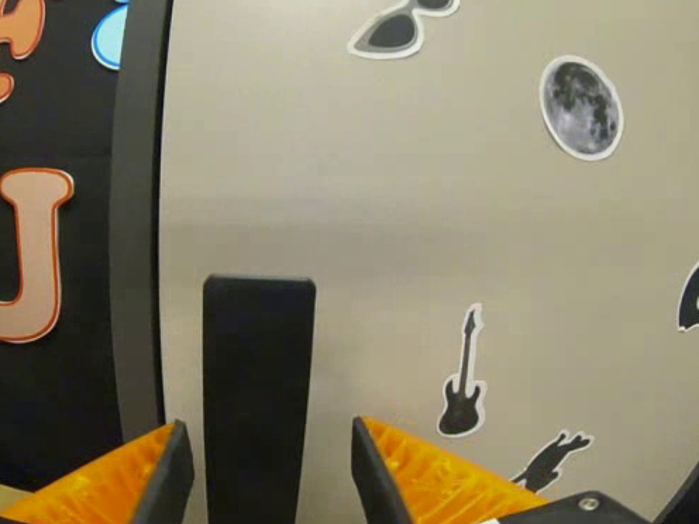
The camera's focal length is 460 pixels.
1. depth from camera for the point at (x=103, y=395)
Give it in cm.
Estimated at 61.8 centimetres.
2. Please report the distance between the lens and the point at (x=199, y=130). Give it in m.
Close to 0.134 metres.
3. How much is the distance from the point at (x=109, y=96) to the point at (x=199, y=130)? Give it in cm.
Somewhere around 55.9 centimetres.
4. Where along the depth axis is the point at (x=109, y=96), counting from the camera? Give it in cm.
Roughly 54.7 centimetres.
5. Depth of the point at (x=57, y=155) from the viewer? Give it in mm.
It's about 540 millimetres away.
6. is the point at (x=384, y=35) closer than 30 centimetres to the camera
Yes.
